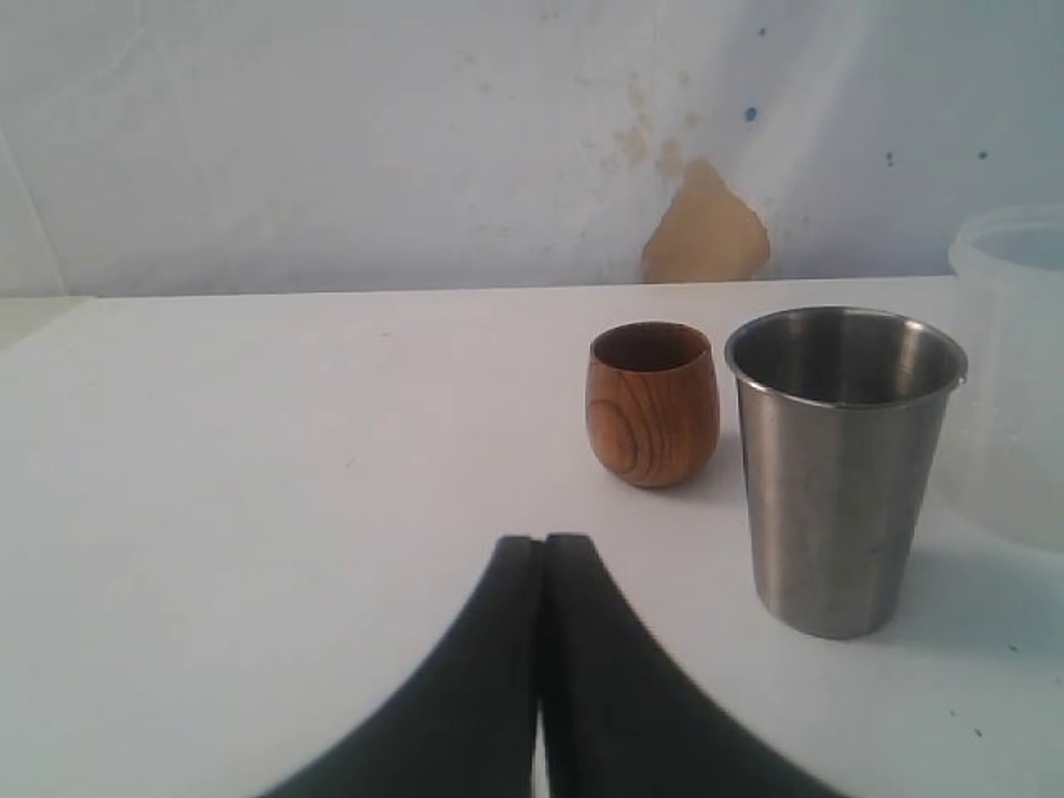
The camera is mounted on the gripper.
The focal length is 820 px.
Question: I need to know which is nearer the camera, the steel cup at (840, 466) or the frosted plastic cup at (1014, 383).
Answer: the steel cup

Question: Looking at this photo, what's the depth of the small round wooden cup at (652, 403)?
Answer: 42.1 centimeters

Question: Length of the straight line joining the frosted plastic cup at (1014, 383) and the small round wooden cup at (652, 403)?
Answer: 16.1 centimeters

